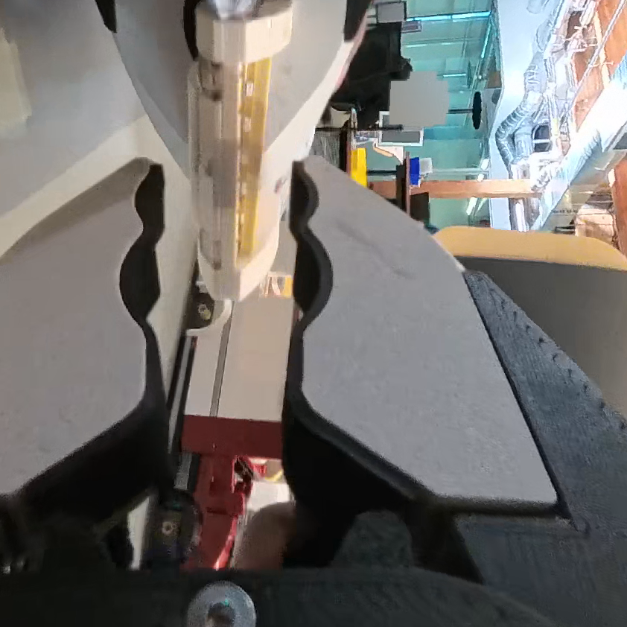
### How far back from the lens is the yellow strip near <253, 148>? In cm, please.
I'd say 13.3 cm.

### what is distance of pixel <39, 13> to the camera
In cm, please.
Pixel <39, 13> sits about 16.4 cm away.

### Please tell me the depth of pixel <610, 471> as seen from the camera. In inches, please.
The depth is 2.9 in.

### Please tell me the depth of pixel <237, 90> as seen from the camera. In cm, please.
Its depth is about 11.6 cm.

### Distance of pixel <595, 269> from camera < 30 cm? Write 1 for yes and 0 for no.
0

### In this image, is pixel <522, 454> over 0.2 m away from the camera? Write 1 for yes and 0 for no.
0

